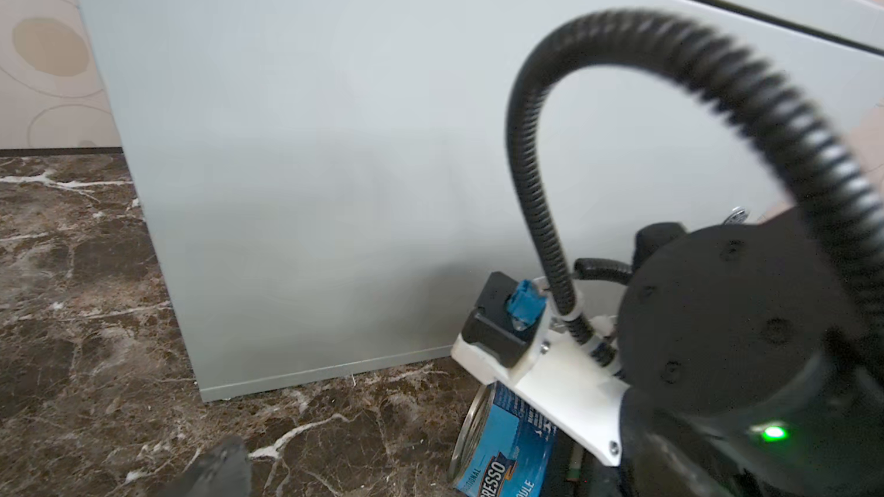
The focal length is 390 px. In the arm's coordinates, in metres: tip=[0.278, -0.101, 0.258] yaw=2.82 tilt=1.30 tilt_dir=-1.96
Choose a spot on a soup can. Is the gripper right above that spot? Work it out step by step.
Soup can: pixel (505, 448)
Going straight down, the gripper lands: below the image
Gap right in the image: about 0.093 m
Gap up in the image: about 0.072 m
Image right, in the arm's axes = (cos(yaw), sin(yaw)) = (cos(2.82), sin(2.82)) = (-0.949, 0.316)
Image up, in the arm's axes = (-sin(yaw), cos(yaw)) = (-0.316, -0.949)
Move = gap right * image right + gap up * image up = 0.093 * (-0.949, 0.316) + 0.072 * (-0.316, -0.949) = (-0.111, -0.039) m
Target = tip + move = (0.278, -0.101) + (-0.111, -0.039) = (0.167, -0.140) m
Length of the move = sqrt((-0.111)^2 + (-0.039)^2) = 0.118 m
Lined up (within 0.02 m)? 0.118 >= 0.02, so no
